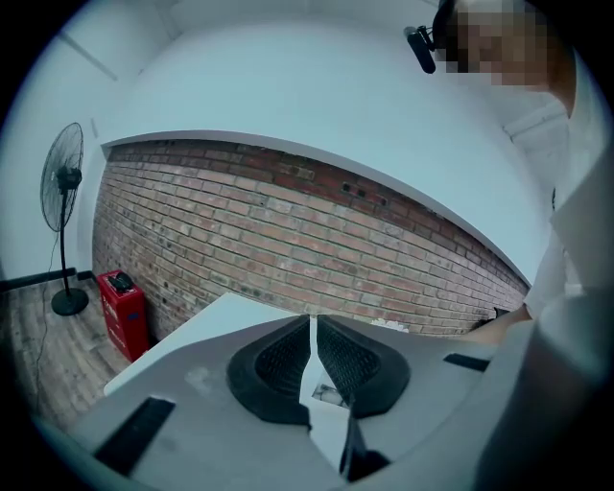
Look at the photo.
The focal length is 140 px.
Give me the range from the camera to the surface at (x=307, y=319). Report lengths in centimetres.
I'd estimate 10.0 cm.
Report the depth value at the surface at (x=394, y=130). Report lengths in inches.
The surface at (x=394, y=130) sits about 18.1 in away.
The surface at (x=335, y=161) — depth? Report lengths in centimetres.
52.0 cm.
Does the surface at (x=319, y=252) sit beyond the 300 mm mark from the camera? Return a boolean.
True
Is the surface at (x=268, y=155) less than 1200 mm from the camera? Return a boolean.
True
